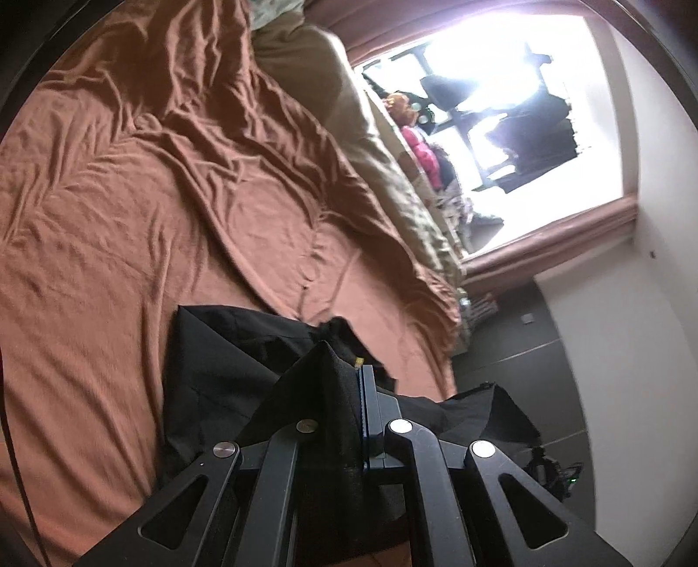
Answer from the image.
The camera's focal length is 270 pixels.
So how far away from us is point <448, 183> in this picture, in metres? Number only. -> 1.570
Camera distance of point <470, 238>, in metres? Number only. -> 2.010
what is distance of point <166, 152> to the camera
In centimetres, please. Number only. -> 27.2
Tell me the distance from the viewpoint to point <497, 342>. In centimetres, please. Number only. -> 179.2
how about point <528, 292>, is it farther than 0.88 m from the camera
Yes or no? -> yes
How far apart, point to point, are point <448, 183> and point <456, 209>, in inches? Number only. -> 8.1
